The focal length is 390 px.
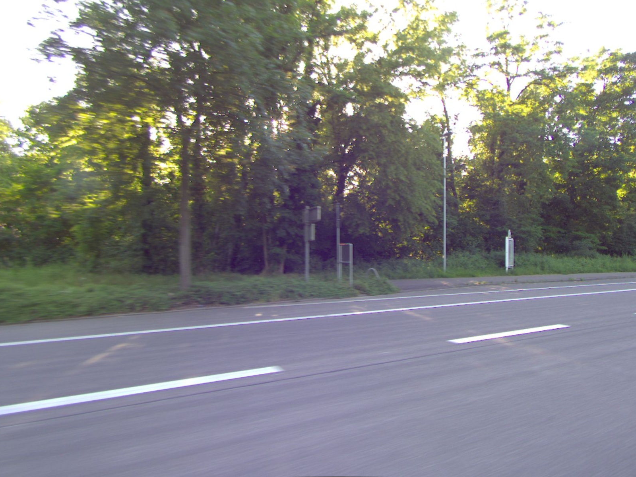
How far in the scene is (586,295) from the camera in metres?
11.9

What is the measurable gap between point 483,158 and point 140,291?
32.0 meters

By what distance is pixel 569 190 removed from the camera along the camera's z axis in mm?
37670

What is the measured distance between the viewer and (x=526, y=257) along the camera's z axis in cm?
2882

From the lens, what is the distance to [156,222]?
61.0 feet

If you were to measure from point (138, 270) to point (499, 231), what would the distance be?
2698cm

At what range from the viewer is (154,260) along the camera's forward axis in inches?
729

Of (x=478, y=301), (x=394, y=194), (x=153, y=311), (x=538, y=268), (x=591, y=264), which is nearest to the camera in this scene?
(x=153, y=311)

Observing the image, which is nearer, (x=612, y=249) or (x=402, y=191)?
(x=402, y=191)

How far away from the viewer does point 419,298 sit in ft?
40.1

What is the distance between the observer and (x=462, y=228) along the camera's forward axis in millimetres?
32465

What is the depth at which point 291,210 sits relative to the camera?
20456mm

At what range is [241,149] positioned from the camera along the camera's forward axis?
9997 millimetres

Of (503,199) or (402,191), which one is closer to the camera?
(402,191)

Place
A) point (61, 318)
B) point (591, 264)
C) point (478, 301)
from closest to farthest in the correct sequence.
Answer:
point (61, 318) < point (478, 301) < point (591, 264)

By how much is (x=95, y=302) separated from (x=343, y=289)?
7.77m

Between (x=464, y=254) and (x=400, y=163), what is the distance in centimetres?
1080

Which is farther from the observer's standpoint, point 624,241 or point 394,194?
point 624,241

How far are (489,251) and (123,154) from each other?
25.0 metres

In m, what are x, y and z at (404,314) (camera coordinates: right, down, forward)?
(2.01, 1.68, 8.96)

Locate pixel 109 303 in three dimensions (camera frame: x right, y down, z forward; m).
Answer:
(-5.32, 1.61, 10.38)

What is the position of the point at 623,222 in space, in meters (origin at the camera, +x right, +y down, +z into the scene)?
(29.03, -1.44, 35.54)

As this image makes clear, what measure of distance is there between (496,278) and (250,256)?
1347 cm
